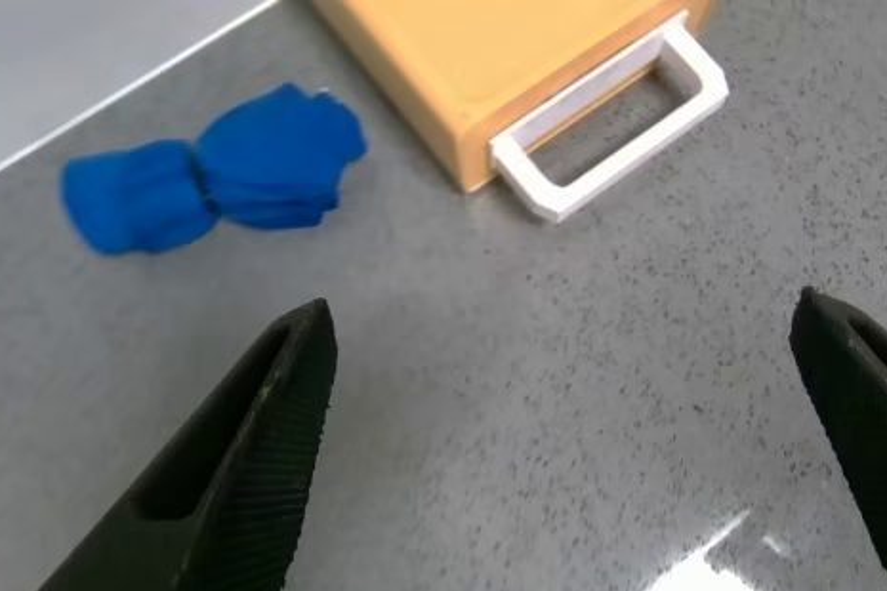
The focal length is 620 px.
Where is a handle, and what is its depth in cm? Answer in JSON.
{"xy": [668, 46], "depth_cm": 37.9}
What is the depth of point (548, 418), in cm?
37.2
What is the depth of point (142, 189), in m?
0.35
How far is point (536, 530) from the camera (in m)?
0.36
